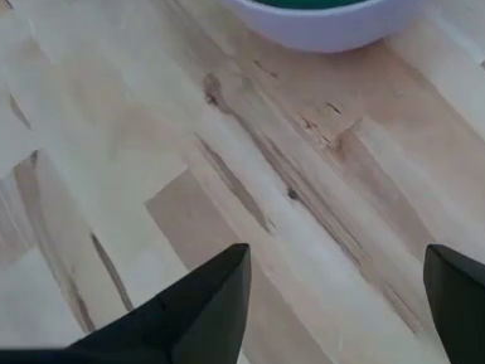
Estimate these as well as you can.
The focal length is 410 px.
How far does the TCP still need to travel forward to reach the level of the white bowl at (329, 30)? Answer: approximately 7 in
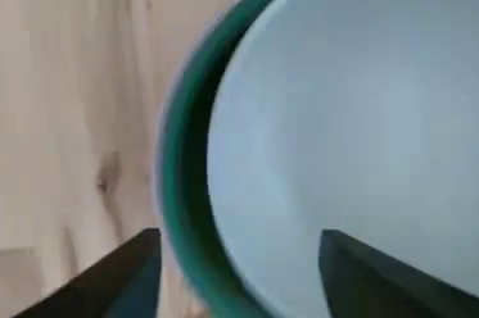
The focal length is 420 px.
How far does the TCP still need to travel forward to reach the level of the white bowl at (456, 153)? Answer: approximately 3 in
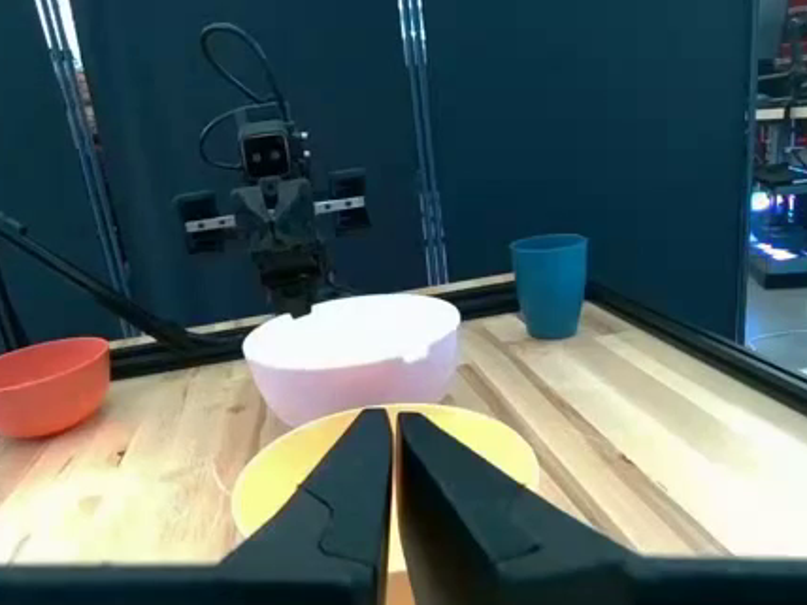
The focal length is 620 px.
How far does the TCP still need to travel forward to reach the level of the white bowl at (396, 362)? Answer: approximately 12 in
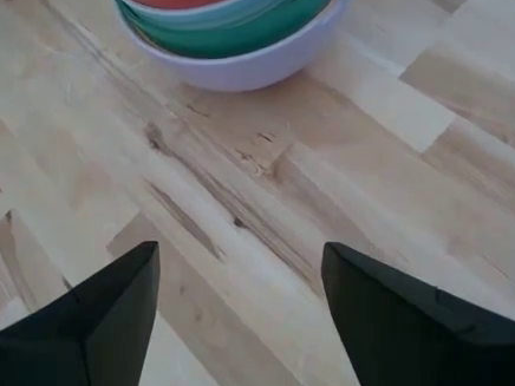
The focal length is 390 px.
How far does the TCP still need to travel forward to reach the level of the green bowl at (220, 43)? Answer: approximately 6 in
